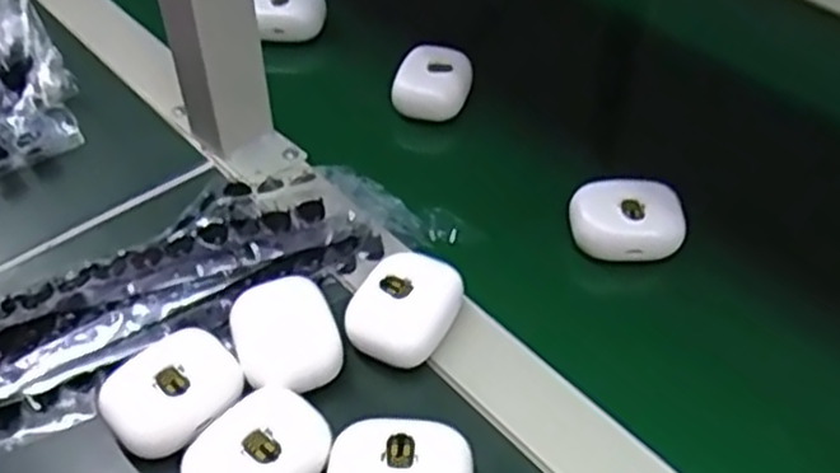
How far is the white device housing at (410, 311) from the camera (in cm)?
40.3
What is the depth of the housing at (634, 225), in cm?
45.5
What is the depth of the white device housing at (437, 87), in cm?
54.8
